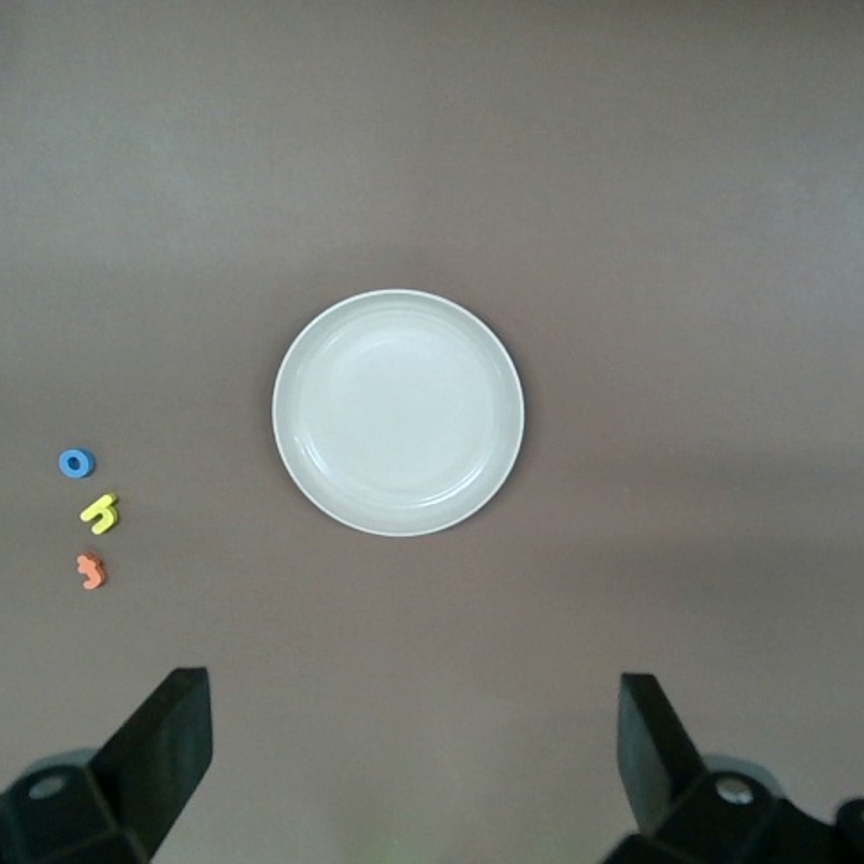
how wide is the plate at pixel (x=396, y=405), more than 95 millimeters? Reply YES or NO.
YES.
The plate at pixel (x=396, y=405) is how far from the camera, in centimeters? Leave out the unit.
57.0
